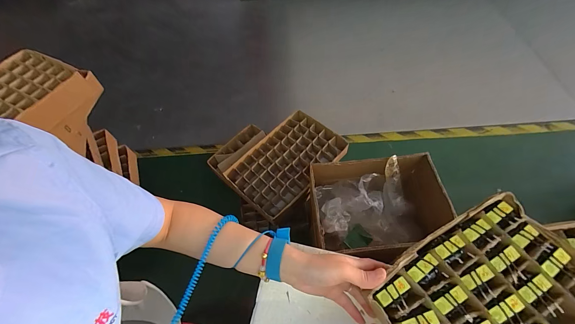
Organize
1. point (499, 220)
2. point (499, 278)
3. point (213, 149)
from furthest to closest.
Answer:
point (213, 149), point (499, 220), point (499, 278)

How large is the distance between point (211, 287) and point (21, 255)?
0.825 metres

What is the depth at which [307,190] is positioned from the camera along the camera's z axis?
0.921m

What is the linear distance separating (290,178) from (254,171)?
5.25 inches

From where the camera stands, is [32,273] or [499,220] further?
[499,220]

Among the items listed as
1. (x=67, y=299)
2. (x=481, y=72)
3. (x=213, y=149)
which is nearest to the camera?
(x=67, y=299)

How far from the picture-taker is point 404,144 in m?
1.267

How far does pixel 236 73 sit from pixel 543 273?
5.055 feet

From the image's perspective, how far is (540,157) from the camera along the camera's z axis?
1.179 m

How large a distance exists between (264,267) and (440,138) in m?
1.225

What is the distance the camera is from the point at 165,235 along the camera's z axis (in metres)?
0.366

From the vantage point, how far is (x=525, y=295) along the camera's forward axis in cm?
31.9

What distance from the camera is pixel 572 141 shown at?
1219 millimetres

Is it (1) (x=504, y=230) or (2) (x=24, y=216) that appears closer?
(2) (x=24, y=216)

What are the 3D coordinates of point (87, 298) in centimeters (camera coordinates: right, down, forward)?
(-15.5, 10.5, 20.3)

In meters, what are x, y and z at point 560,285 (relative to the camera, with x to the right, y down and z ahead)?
(0.333, 0.151, 0.320)

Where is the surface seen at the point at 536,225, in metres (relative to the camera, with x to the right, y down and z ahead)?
(0.341, 0.087, 0.360)

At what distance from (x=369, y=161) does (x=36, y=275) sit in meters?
0.690

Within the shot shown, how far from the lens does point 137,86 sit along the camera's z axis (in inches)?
63.01

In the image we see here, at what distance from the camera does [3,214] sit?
0.156m

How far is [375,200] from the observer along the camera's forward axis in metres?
0.685

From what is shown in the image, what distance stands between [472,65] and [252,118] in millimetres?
1304

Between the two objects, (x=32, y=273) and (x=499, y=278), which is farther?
(x=499, y=278)
